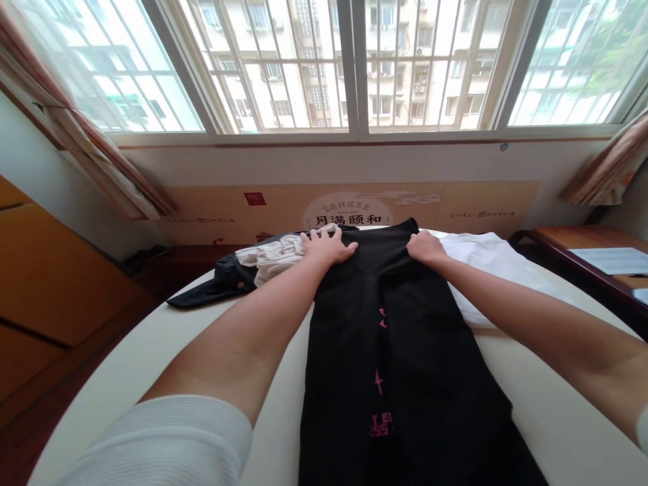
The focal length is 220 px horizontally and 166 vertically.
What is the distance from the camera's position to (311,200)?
137.0 cm

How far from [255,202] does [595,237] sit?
1916mm

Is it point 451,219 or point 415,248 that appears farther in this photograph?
point 451,219

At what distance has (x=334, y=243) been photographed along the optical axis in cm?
46.3

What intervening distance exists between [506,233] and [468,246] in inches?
47.91

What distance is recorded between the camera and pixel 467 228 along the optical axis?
132.0 centimetres

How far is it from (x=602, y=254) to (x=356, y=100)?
1.478m

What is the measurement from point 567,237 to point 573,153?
0.609 metres

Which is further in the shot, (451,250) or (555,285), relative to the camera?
(451,250)

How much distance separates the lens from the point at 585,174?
0.926m

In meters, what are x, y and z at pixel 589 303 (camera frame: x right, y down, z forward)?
(0.448, 0.138, 0.280)

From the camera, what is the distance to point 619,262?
25.90 inches

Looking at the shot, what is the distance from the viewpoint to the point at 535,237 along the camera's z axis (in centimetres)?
101.4

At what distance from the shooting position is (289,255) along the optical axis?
47.4cm

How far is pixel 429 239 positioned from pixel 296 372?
35.3cm

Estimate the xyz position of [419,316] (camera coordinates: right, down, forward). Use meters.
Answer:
(0.151, 0.155, 0.318)

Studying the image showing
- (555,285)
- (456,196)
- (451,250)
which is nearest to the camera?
(555,285)

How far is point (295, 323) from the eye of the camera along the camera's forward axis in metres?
0.259

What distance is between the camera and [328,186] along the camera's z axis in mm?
1272

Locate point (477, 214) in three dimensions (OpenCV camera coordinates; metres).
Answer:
(0.982, -0.250, 1.225)

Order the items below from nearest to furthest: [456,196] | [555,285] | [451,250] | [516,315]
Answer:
[516,315] < [555,285] < [451,250] < [456,196]

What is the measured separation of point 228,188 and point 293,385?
4.587ft

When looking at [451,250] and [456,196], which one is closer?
[451,250]
